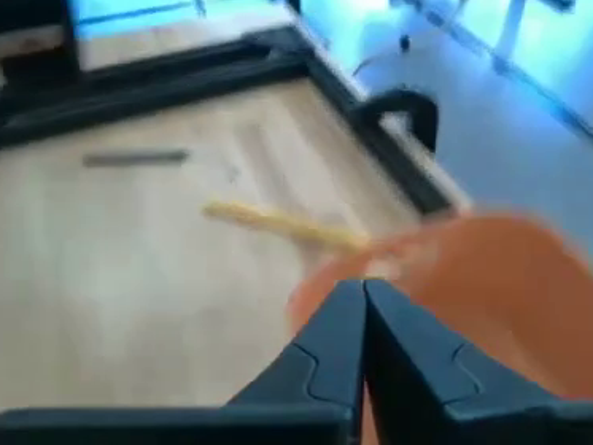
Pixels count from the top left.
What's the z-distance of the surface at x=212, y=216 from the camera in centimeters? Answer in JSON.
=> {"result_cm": 39}
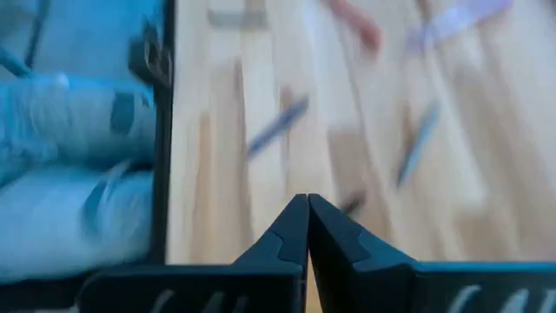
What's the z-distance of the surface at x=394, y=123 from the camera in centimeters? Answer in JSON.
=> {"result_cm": 29}
